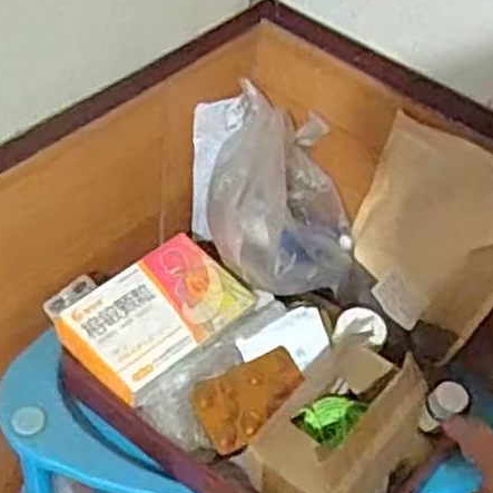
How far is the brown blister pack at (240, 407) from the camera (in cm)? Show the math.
Edges: (200, 428), (302, 372)
Real span ~ 10.1 cm
Span in pixels = sqrt((302 - 200)**2 + (428 - 372)**2) = 116 px
Focal length ~ 830 px
Distance = focal length * real span / span in pixels = 830 * 10.1 / 116 = 72.3 cm
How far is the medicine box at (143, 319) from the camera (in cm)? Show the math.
Edges: (85, 368), (216, 260)
Real span ~ 15.3 cm
Span in pixels = sqrt((216 - 85)**2 + (368 - 260)**2) = 170 px
Distance = focal length * real span / span in pixels = 830 * 15.3 / 170 = 74.7 cm
